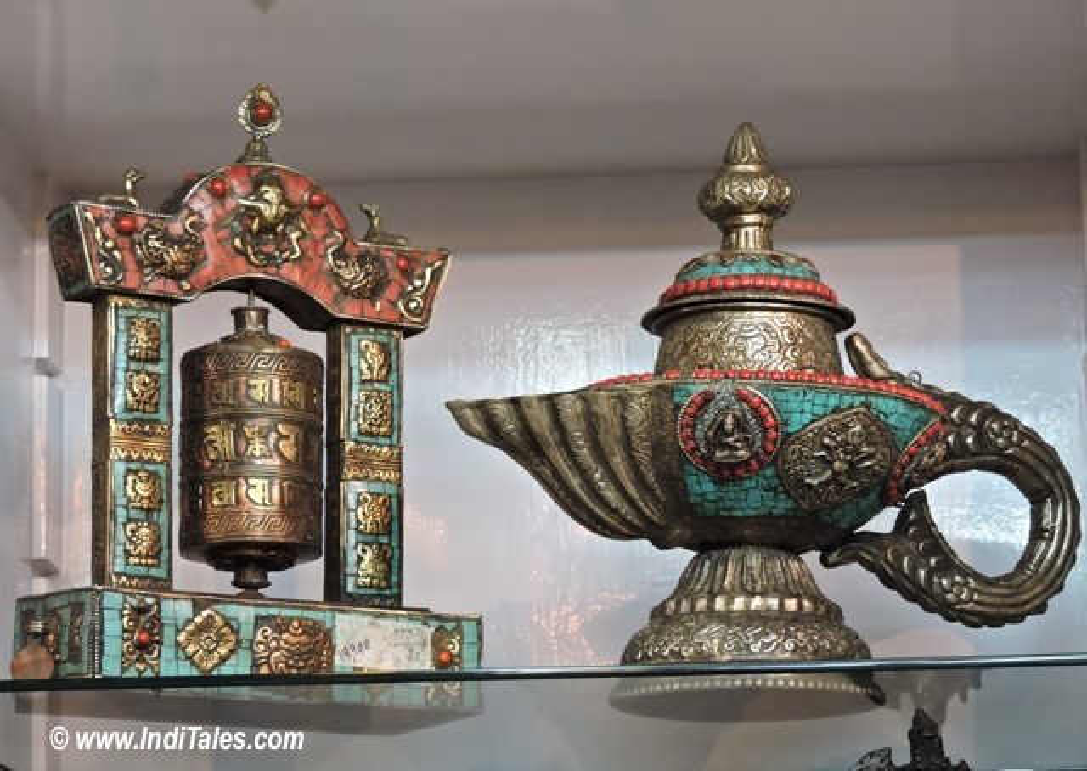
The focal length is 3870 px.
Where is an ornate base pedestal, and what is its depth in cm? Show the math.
Location: (236, 635)
Edges: (16, 629), (481, 642)
Size in the image = sqrt((481 - 16)**2 + (642 - 629)**2) = 465 px
Actual size ~ 21.8 cm
Distance = focal length * actual size / size in the image = 3870 * 21.8 / 465 = 181.4 cm
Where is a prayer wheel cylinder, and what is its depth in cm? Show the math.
Location: (252, 452)
Edges: (252, 306), (252, 588)
Size in the image = 588 - 306 = 282 px
Actual size ~ 13.6 cm
Distance = focal length * actual size / size in the image = 3870 * 13.6 / 282 = 186.6 cm
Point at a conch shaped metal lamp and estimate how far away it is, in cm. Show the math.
Location: (780, 455)
Edges: (449, 405), (1055, 588)
Size in the image = sqrt((1055 - 449)**2 + (588 - 405)**2) = 633 px
Actual size ~ 30.4 cm
Distance = focal length * actual size / size in the image = 3870 * 30.4 / 633 = 185.9 cm
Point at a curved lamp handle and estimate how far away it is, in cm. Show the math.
Location: (924, 542)
Edges: (860, 335), (1009, 620)
Size in the image = sqrt((1009 - 860)**2 + (620 - 335)**2) = 322 px
Actual size ~ 15.9 cm
Distance = focal length * actual size / size in the image = 3870 * 15.9 / 322 = 191.1 cm
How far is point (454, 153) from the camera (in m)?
2.211
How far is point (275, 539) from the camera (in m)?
1.859
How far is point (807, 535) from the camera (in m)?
1.873
